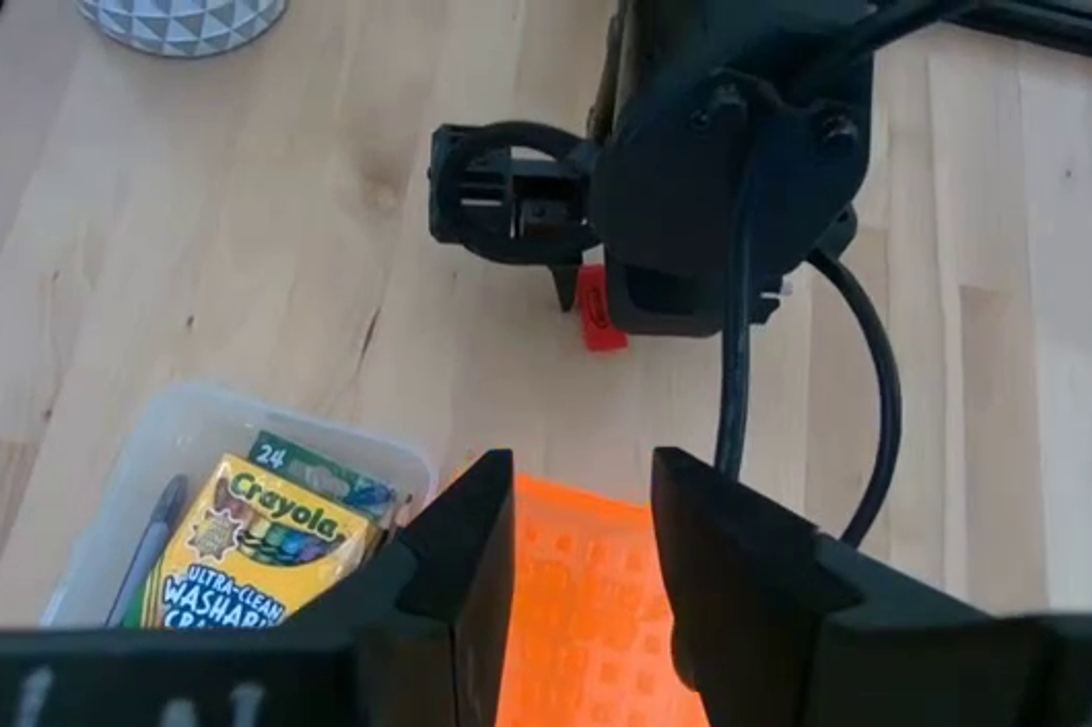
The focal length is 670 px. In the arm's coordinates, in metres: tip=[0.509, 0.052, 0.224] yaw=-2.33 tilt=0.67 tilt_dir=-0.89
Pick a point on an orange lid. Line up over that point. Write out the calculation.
Orange lid: pixel (579, 616)
Where the gripper would land: (499, 550)
Error right in the image ≈ 0.039 m
Error up in the image ≈ -0.031 m
Image right, in the arm's axes = (cos(yaw), sin(yaw)) = (cos(-2.33), sin(-2.33)) = (-0.688, -0.725)
Image up, in the arm's axes = (-sin(yaw), cos(yaw)) = (0.725, -0.688)
Move = error right × image right + error up × image up = 0.039 × (-0.688, -0.725) + (-0.031) × (0.725, -0.688) = (-0.049, -0.007) m
Goal = tip + move = (0.509, 0.052) + (-0.049, -0.007) = (0.460, 0.045) m
Length of the move = √((-0.049)² + (-0.007)²) = 0.049 m
Lined up to begin with (within 0.02 m)? 0.049 ≥ 0.02, so no
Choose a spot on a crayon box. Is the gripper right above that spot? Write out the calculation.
Crayon box: pixel (262, 540)
Where the gripper would land: (499, 550)
Error right in the image ≈ -0.102 m
Error up in the image ≈ 0.000 m
Image right, in the arm's axes = (cos(yaw), sin(yaw)) = (cos(-2.33), sin(-2.33)) = (-0.688, -0.725)
Image up, in the arm's axes = (-sin(yaw), cos(yaw)) = (0.725, -0.688)
Move = error right × image right + error up × image up = -0.102 × (-0.688, -0.725) + 0.000 × (0.725, -0.688) = (0.070, 0.074) m
Goal = tip + move = (0.509, 0.052) + (0.070, 0.074) = (0.579, 0.126) m
Length of the move = √(0.070² + 0.074²) = 0.102 m
Lined up (within 0.02 m)? 0.102 ≥ 0.02, so no
